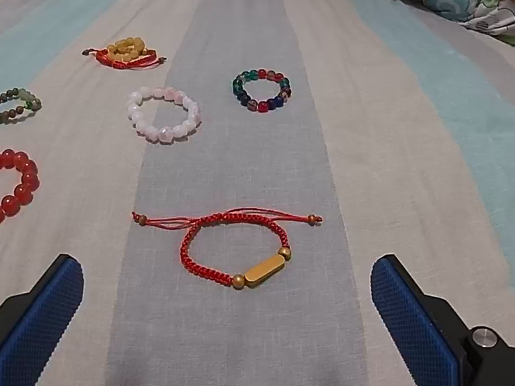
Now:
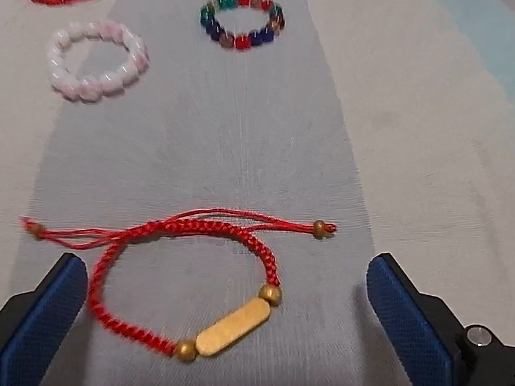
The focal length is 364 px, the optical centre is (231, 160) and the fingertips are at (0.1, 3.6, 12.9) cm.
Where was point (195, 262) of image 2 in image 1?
[241, 236]
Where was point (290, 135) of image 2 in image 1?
[294, 167]
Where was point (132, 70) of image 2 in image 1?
[192, 124]
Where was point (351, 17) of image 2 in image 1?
[339, 84]
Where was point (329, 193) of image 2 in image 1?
[317, 201]
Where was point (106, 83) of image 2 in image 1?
[177, 132]
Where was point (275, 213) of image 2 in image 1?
[286, 211]
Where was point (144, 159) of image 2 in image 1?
[206, 179]
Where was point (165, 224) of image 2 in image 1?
[223, 215]
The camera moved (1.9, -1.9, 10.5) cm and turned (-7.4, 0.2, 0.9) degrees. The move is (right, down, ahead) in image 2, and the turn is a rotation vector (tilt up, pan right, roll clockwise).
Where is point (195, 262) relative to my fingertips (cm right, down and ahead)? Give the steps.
In image 1: (241, 236)
Lens distortion: small
Without the rotation = (241, 236) rotated by (7.4, -0.2, -0.9) degrees = (240, 188)
Disparity in y = 188 - 262 = -74 px
Pixels from centre = 188 - 160 = 28 px
Depth = (focal length * move down - pixels from centre * move ahead) / disparity = (364 * (-1.9) - 28 * 10.5) / (-74) = (-691.6 - 294) / (-74) = -985.6 / (-74) = 13.3 cm
Right of the camera ≈ -1.3 cm
Down from the camera ≈ 3.9 cm
Offset = (right, down, depth) - fingertips = (-1.3, 3.9, 13.3) - (0.1, 3.6, 12.9) = (-1.4, 0.3, 0.4) cm
Between the fingers? yes
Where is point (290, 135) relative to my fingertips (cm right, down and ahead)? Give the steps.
In image 1: (294, 167)
Lens distortion: small
Without the rotation = (294, 167) rotated by (7.4, -0.2, -0.9) degrees = (293, 119)
Disparity in y = 119 - 135 = -16 px
Pixels from centre = 119 - 160 = -41 px
Depth = (focal length * move down - pixels from centre * move ahead) / disparity = (364 * (-1.9) - (-41) * 10.5) / (-16) = (-691.6 - (-430.5)) / (-16) = -261.1 / (-16) = 16.3 cm
Right of the camera = (x - centre x) * depth / focal length = (290 - 231) * 16.3 / 364 = 2.6 cm
Down from the camera = (y - centre y) * depth / focal length = (135 - 160) * 16.3 / 364 = -1.1 cm
Offset = (right, down, depth) - fingertips = (2.6, -1.1, 16.3) - (0.1, 3.6, 12.9) = (2.5, -4.7, 3.4) cm
Between the fingers? no
